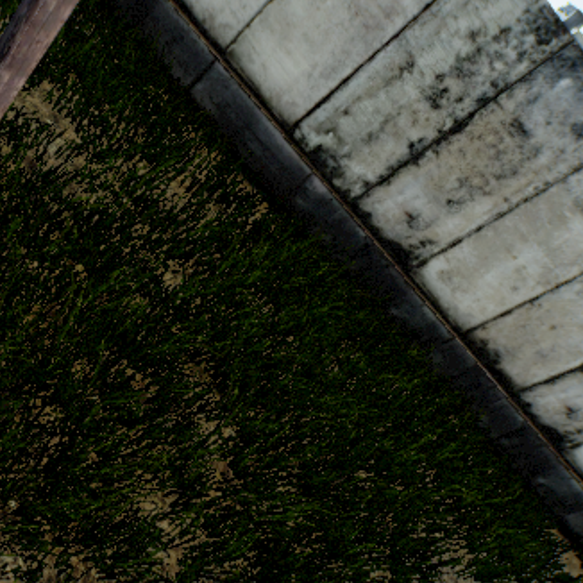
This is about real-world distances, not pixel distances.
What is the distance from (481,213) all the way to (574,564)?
6.13 meters

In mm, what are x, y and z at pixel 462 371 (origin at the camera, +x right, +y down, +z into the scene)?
(2423, 1161, 8489)

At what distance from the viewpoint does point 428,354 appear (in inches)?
325

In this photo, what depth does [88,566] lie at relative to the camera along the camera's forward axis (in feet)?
11.5

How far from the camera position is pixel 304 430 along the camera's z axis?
546 cm

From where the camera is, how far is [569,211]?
7.08 metres

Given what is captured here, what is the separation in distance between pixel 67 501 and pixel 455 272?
5895mm

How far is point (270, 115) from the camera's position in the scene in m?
7.26

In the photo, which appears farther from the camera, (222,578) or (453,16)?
(453,16)

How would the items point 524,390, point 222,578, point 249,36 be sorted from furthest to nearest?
point 524,390 > point 249,36 > point 222,578

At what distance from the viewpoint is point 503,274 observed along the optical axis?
7.65 m

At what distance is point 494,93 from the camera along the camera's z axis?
6604mm

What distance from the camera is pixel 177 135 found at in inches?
265

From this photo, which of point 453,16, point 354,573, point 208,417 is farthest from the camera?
point 453,16

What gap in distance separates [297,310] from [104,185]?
8.80 ft

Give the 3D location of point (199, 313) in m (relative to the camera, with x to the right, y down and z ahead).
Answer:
(-0.81, 0.20, 4.89)

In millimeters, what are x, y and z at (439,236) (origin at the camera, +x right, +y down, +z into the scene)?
(1861, -690, 7582)

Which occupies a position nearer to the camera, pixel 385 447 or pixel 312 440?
pixel 312 440

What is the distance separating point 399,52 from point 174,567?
5.69 m

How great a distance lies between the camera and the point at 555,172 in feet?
22.6

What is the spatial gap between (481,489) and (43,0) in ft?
23.9

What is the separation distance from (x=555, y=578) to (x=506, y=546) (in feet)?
5.18

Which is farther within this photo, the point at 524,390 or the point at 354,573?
the point at 524,390
